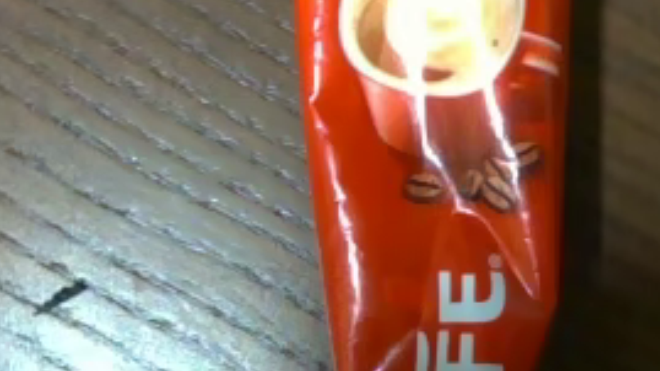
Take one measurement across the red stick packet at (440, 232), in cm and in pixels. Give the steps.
Actual span ≈ 2.5 cm
Edges: (320, 232), (558, 232)
Span in pixels = 558 - 320 = 238 px
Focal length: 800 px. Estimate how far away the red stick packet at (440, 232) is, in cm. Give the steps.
Distance from the camera = focal length × actual span / span in pixels = 800 × 2.5 / 238 = 8.4 cm
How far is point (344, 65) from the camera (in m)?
0.082
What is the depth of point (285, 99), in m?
0.094
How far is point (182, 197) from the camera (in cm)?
9.5
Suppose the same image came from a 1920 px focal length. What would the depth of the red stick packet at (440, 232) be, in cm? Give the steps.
Distance from the camera = focal length × actual span / span in pixels = 1920 × 2.5 / 238 = 20.2 cm
